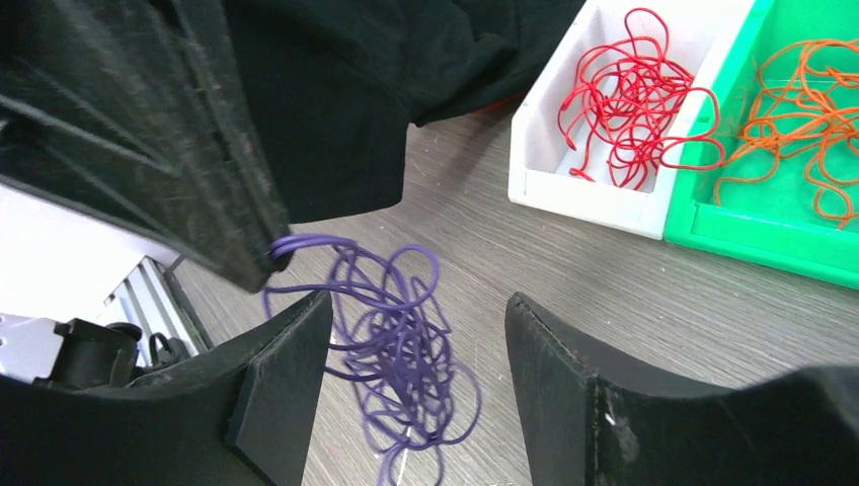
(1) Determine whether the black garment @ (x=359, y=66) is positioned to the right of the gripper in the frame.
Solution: No.
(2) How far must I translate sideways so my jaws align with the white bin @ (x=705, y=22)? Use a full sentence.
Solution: To be in line with the white bin, the fingertips should slide 21.2 centimeters to the right.
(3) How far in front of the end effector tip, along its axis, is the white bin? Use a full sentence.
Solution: Along where the gripper points, the separation between its tips and the white bin is 25.2 centimeters.
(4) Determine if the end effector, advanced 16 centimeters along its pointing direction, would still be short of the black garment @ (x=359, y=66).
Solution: Yes.
